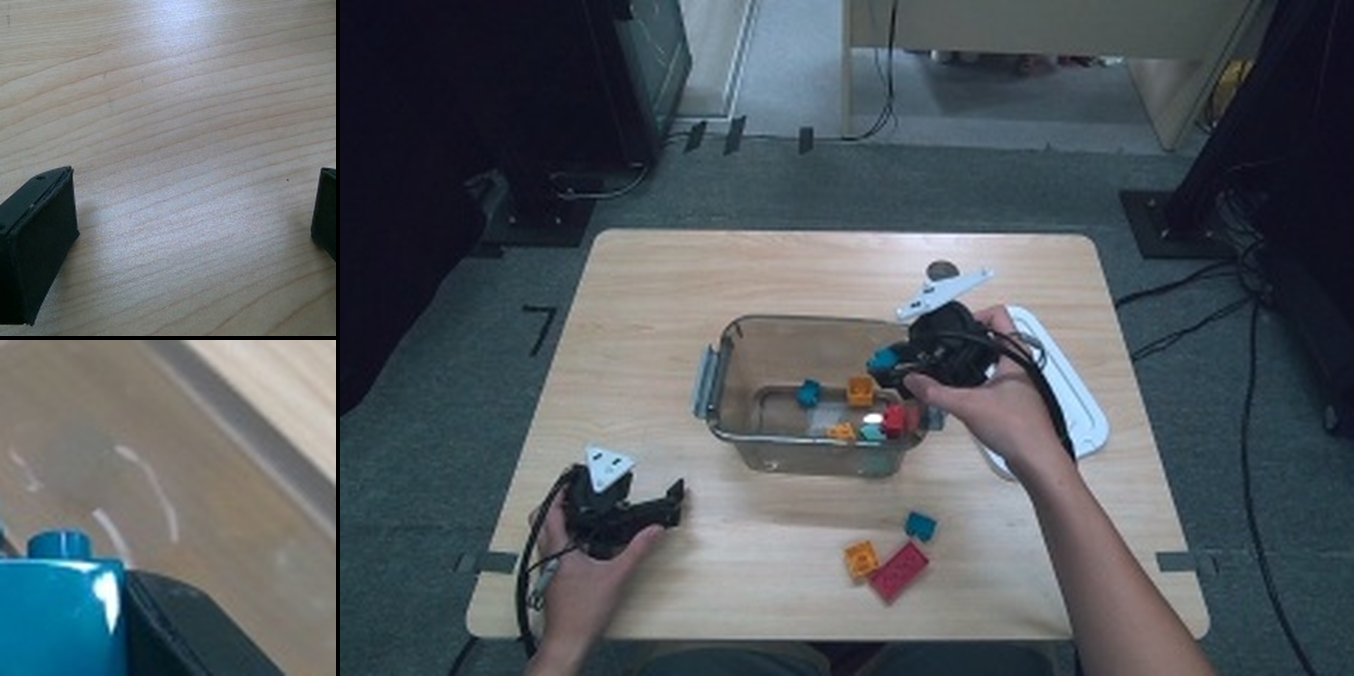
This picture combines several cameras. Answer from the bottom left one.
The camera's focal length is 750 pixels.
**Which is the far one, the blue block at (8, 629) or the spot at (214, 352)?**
the spot at (214, 352)

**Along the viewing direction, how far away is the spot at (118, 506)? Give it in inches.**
approximately 11.5 in

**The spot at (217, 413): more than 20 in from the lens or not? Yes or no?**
no

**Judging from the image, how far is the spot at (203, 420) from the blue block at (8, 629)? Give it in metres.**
approximately 0.096 m

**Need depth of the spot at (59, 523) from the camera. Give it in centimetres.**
approximately 29.9 cm

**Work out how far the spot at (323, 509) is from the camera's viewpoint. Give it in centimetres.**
approximately 16.9 cm

